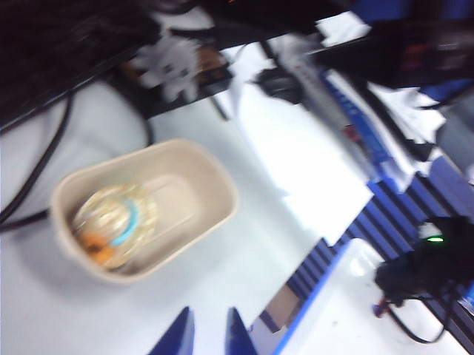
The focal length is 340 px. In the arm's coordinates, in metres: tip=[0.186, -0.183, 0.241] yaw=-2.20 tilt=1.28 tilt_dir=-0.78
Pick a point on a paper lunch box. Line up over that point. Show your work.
Paper lunch box: at (215, 192)
Where the gripper would land: below the picture
Gap right in the picture ≈ 0.075 m
Gap up in the picture ≈ 0.214 m
Picture right, in the arm's axes = (cos(yaw), sin(yaw)) = (cos(-2.20), sin(-2.20)) = (-0.589, -0.808)
Picture up, in the arm's axes = (-sin(yaw), cos(yaw)) = (0.808, -0.589)
Move = gap right × picture right + gap up × picture up = 0.075 × (-0.589, -0.808) + 0.214 × (0.808, -0.589) = (0.129, -0.187) m
Target = tip + move = (0.186, -0.183) + (0.129, -0.187) = (0.315, -0.370) m
Length of the move = √(0.129² + (-0.187)²) = 0.227 m
Lined up already (within 0.02 m)? 0.227 ≥ 0.02, so no
